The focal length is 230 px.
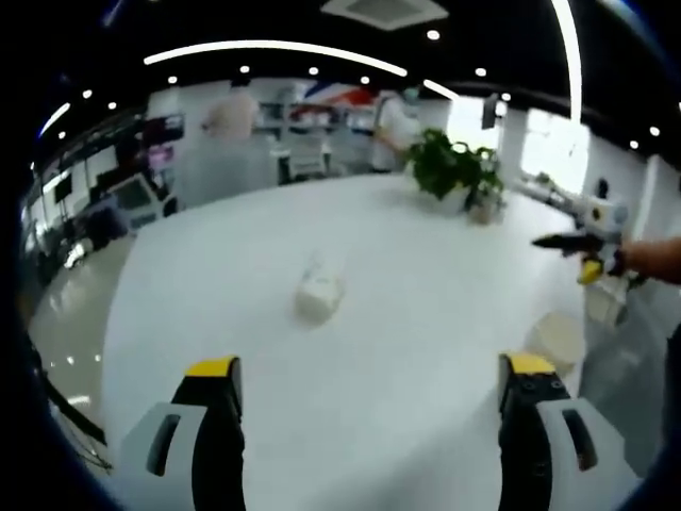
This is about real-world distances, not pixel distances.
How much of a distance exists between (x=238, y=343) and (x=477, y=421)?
1.048ft

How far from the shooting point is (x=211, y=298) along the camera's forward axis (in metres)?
0.33

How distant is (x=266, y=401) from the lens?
0.660ft

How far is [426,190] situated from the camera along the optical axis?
76.6 cm

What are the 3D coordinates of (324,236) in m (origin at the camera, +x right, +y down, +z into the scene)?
(-0.098, -0.061, 0.552)

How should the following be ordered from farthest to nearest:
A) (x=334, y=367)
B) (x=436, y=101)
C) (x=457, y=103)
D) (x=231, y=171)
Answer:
(x=436, y=101) → (x=457, y=103) → (x=231, y=171) → (x=334, y=367)

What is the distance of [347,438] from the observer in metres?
0.18

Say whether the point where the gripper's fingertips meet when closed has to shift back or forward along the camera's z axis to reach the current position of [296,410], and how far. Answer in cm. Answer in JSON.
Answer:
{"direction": "forward", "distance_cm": 7.5}

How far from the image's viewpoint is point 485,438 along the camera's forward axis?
0.548 feet

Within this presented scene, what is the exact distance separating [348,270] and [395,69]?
4.88m

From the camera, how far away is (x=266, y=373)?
234mm

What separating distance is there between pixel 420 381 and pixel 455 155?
67.2cm

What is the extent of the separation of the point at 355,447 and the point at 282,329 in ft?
0.62

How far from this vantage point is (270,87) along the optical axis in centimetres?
355.6

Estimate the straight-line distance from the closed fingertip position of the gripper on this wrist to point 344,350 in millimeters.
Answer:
168

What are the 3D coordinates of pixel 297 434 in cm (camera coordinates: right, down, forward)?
(-6.8, 17.7, 17.4)

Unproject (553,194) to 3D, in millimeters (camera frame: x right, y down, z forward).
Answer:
(2525, -895, 2119)

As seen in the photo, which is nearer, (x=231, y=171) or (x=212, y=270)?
(x=212, y=270)

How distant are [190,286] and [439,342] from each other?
1.480ft

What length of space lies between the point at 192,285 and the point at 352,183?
2.935 feet

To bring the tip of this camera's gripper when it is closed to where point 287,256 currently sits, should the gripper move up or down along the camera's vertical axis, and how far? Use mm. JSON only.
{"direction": "up", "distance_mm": 63}

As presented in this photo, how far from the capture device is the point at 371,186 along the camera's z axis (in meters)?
1.04

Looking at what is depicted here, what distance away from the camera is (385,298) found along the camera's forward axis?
0.37m

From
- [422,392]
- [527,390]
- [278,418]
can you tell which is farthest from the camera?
[422,392]

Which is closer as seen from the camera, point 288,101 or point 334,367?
point 334,367

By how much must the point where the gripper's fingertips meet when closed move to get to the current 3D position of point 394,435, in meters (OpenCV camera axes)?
(0.034, 0.129, 0.058)

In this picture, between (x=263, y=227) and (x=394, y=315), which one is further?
(x=263, y=227)
